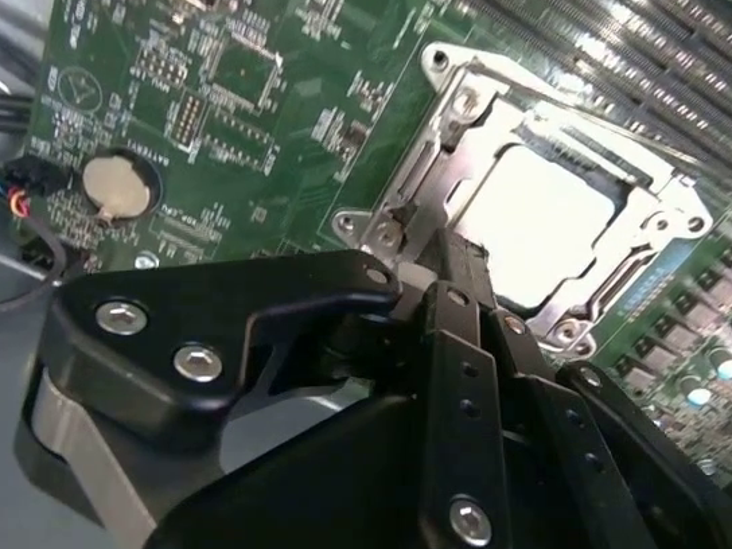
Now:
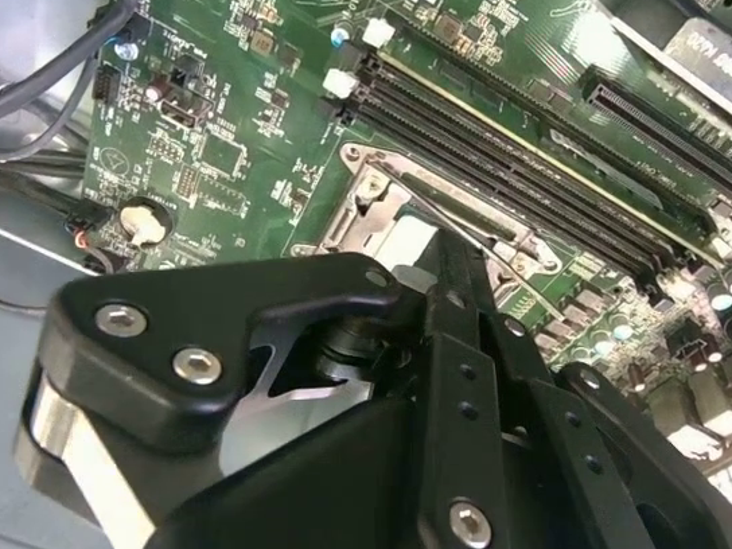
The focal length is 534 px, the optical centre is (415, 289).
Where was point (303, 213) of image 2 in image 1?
[356, 161]
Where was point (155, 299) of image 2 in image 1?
on the gripper
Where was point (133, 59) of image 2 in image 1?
out of view
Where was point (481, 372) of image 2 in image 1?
on the gripper
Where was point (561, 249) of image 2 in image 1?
[711, 199]
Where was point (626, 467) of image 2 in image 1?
on the gripper
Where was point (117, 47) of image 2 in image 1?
out of view
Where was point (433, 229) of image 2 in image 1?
[551, 167]
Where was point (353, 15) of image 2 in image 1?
out of view
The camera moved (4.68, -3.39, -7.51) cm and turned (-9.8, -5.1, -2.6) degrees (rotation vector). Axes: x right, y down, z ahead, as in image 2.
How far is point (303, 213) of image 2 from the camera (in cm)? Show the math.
Match in image 1: (356, 161)
Lens distortion: small
Corrected for the turn = (356, 161) rotated by (9.8, 5.1, 2.6) degrees = (410, 59)
Parallax in y = 59 - 213 = -154 px
Pixels from centre = 59 - 289 = -230 px
Depth = (focal length * move down - pixels from centre * move ahead) / parallax = (534 * (-3.39) - (-230) * (-7.51)) / (-154) = (-1810.26 - 1727.3) / (-154) = -3537.56 / (-154) = 23.0 cm
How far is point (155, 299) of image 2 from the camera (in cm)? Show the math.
Match in image 1: it moves with the camera, so can't triangulate
Depth ~ 7.7 cm
